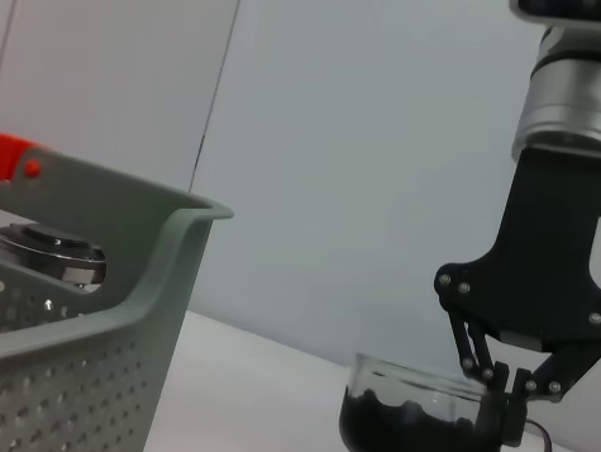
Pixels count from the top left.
The vector from the surface at column 134, row 301 to the surface at column 314, row 356 has a length of 614mm.
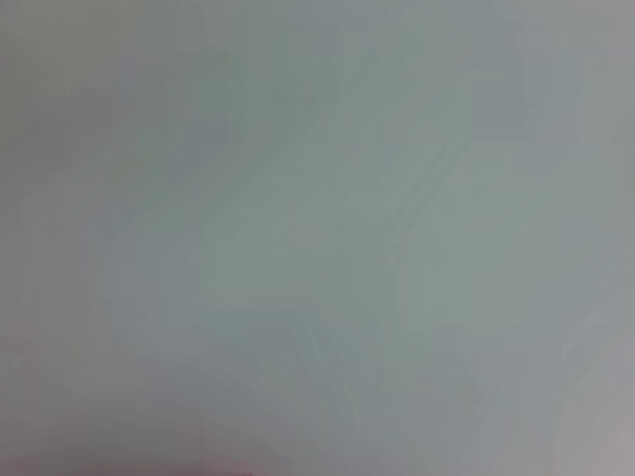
The vector from the surface at column 494, row 465 to the surface at column 435, row 73 has a length of 94mm.
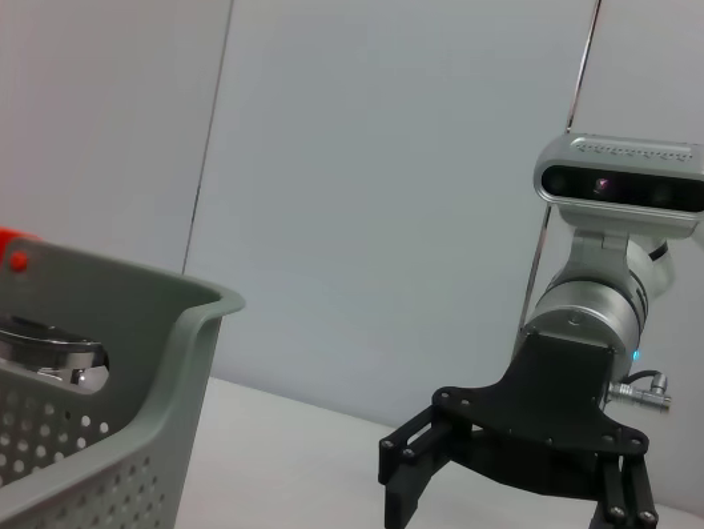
The vector from the surface at column 395, row 173 to the surface at column 116, row 424 has a length of 546mm.
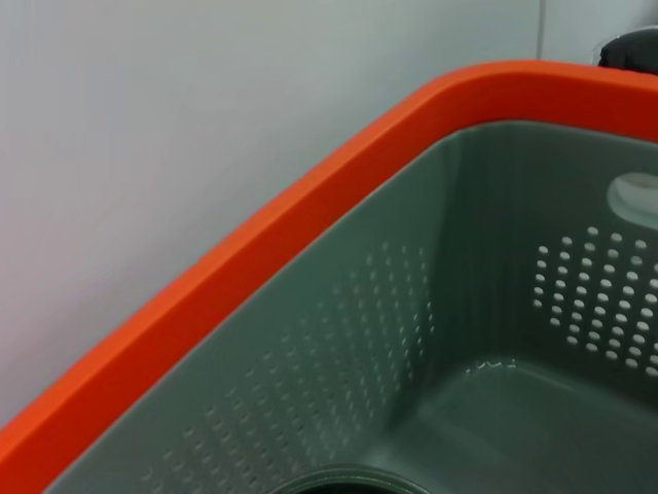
The vector from the surface at column 574, row 208 to the surface at column 594, row 364 has a length of 104mm.
